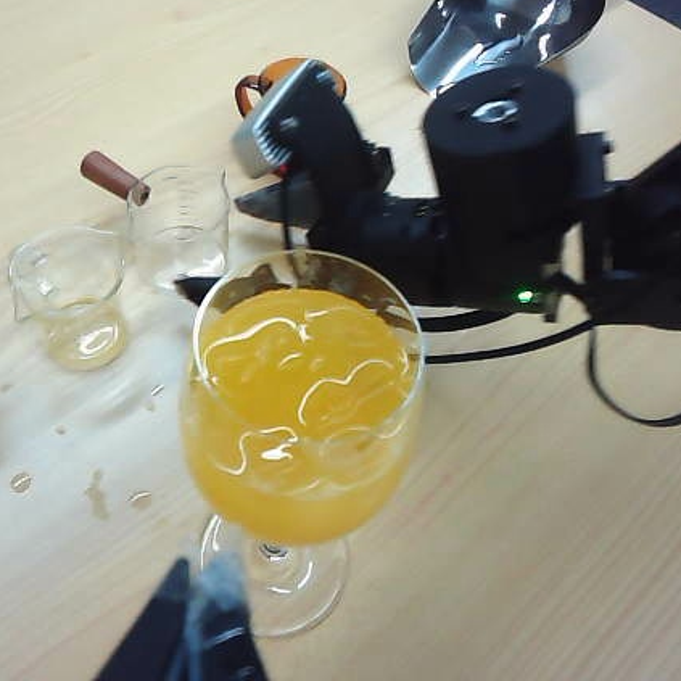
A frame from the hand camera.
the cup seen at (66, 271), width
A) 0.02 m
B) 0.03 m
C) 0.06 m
C)
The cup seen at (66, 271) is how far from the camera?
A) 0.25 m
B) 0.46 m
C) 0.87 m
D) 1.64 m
B)
